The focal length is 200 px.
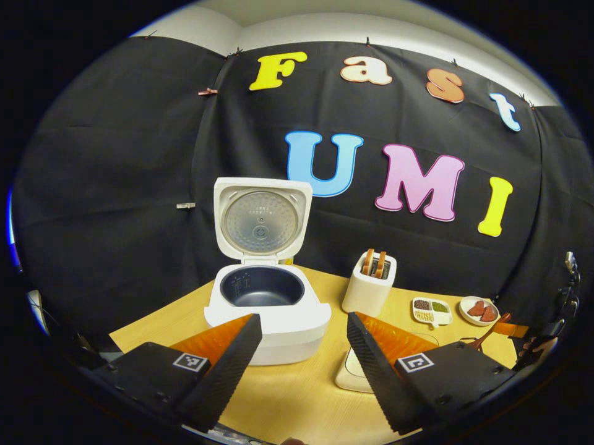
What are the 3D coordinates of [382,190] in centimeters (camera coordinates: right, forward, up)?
(32.7, 69.8, 14.3)

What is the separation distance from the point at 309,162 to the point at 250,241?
0.462 m

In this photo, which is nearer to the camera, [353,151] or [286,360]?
[286,360]

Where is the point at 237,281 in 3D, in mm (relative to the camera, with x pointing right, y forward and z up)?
(-163, 504, -183)

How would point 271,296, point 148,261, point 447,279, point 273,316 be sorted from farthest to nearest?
point 148,261
point 447,279
point 271,296
point 273,316

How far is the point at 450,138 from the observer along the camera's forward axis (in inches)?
20.69

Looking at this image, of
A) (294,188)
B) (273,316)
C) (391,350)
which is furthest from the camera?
(294,188)

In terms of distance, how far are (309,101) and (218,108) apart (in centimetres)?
51.3

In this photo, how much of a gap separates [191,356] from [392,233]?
0.768 metres

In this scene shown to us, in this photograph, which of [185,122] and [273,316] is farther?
[185,122]

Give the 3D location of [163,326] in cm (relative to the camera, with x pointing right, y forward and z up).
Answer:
(-37.0, 37.7, -32.0)

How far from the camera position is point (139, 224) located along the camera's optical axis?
69.5cm

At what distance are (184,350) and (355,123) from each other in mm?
861

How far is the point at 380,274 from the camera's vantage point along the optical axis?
0.502 meters

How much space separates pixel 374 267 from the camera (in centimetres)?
55.5

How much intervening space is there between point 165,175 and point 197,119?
0.392 metres

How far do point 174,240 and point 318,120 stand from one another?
0.952 m

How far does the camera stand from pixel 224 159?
0.906 m

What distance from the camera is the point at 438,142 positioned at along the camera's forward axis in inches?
21.92

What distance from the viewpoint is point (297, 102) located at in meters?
0.743

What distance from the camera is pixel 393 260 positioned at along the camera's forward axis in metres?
0.584

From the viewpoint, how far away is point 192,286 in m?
0.990
